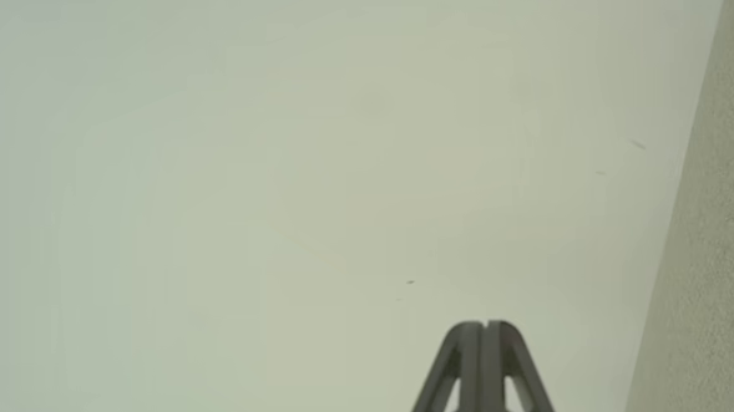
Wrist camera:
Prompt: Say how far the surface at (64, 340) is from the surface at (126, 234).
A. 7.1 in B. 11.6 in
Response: A

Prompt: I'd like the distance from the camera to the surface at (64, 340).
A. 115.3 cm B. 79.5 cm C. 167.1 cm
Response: B

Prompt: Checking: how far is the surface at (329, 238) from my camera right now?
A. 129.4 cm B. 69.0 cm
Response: B

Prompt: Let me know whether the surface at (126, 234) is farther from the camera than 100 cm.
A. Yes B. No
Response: B

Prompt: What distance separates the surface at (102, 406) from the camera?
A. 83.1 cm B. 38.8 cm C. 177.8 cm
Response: A

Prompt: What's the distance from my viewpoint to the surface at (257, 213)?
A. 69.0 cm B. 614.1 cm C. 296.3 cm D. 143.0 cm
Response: A

